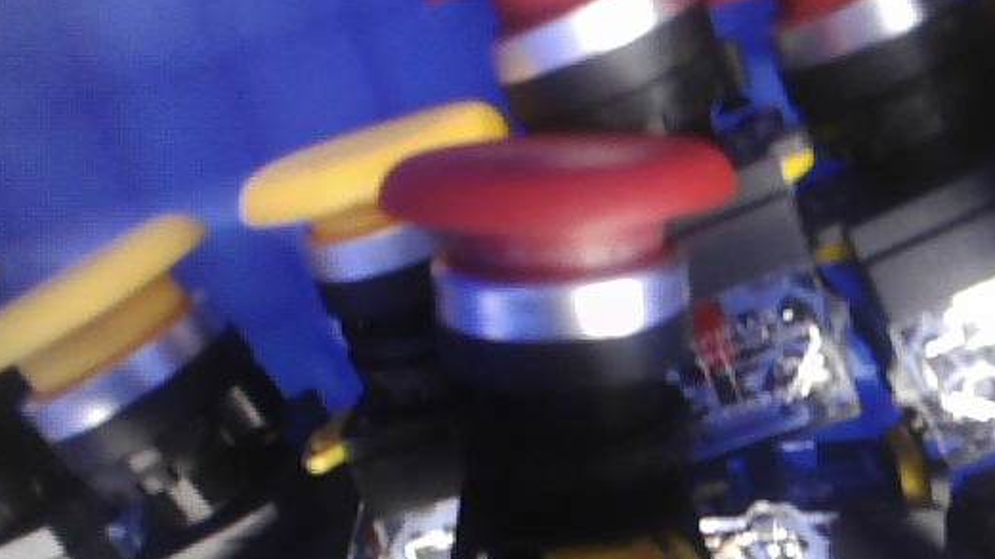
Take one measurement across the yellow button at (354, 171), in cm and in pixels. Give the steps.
True size: about 3.5 cm
Opposite edges: (241, 211), (503, 120)
Apparent size = sqrt((503 - 241)^2 + (211 - 120)^2) = 277 px
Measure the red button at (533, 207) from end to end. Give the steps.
True size: about 3.3 cm
Opposite edges: (388, 212), (719, 202)
Apparent size = sqrt((719 - 388)^2 + (212 - 202)^2) = 331 px
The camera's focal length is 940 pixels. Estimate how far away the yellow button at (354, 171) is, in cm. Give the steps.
Distance from the camera = focal length * true size / apparent size = 940 * 3.5 / 277 = 11.9 cm
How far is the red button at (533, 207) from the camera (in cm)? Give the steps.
Distance from the camera = focal length * true size / apparent size = 940 * 3.3 / 331 = 9.4 cm
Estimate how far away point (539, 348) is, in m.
0.09
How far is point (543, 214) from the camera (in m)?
0.09
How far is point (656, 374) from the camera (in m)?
0.10
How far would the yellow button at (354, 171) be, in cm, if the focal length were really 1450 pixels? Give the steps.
Distance from the camera = focal length * true size / apparent size = 1450 * 3.5 / 277 = 18.3 cm
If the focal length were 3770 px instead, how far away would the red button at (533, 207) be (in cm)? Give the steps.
Distance from the camera = focal length * true size / apparent size = 3770 * 3.3 / 331 = 37.6 cm
